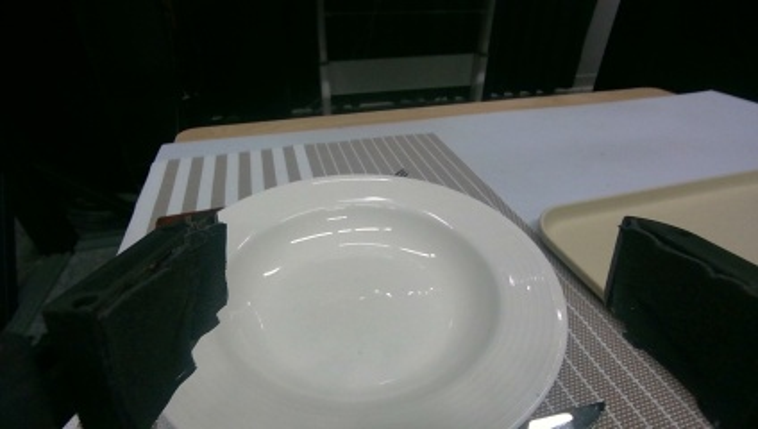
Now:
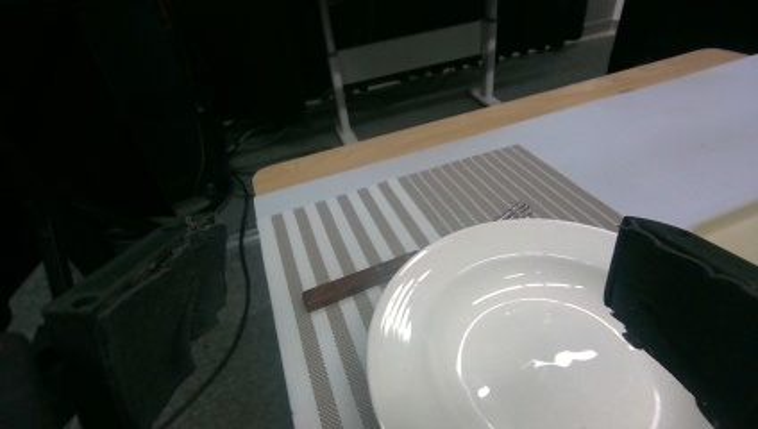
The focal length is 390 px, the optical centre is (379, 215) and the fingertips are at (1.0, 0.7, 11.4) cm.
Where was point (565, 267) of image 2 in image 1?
[413, 221]
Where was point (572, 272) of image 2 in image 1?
[417, 226]
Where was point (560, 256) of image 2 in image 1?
[408, 210]
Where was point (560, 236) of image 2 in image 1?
[413, 192]
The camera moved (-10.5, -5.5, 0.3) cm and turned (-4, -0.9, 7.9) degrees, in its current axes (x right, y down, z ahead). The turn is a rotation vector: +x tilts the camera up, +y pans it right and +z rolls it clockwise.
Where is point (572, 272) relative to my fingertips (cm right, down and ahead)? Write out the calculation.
Match in image 1: (417, 226)
Lens distortion: small
Corrected for the turn = (417, 226) rotated by (4, 0.9, -7.9) degrees = (422, 193)
Parallax in x = 422 - 572 = -150 px
Pixels from centre = 422 - 379 = 43 px
Depth = (focal length × move right - pixels from centre × move ahead) / parallax = (390 × (-10.5) - 43 × 0.3) / (-150) = (-4095 - 12.9) / (-150) = -4107.9 / (-150) = 27.4 cm
Right of the camera ≈ 13.7 cm
Down from the camera ≈ 4.1 cm
From the fingertips = (right, down, depth) - fingertips = (13.7, 4.1, 27.4) - (1.0, 0.7, 11.4) = (12.7, 3.4, 16.0) cm
Is that point where the fingertips would close? no
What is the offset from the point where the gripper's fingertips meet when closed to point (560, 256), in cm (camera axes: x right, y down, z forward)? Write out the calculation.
Match in image 1: (408, 210)
Lens distortion: small
Corrected for the turn = (408, 210) rotated by (4, 0.9, -7.9) degrees = (411, 178)
Parallax in x = 411 - 560 = -149 px
Pixels from centre = 411 - 379 = 32 px
Depth = (focal length × move right - pixels from centre × move ahead) / parallax = (390 × (-10.5) - 32 × 0.3) / (-149) = (-4095 - 9.6) / (-149) = -4104.6 / (-149) = 27.5 cm
Right of the camera = (x - centre x) × depth / focal length = (560 - 379) × 27.5 / 390 = 12.8 cm
Down from the camera = (y - centre y) × depth / focal length = (256 - 215) × 27.5 / 390 = 2.9 cm
From the fingertips = (right, down, depth) - fingertips = (12.8, 2.9, 27.5) - (1.0, 0.7, 11.4) = (11.8, 2.2, 16.1) cm
Is that point where the fingertips would close? no
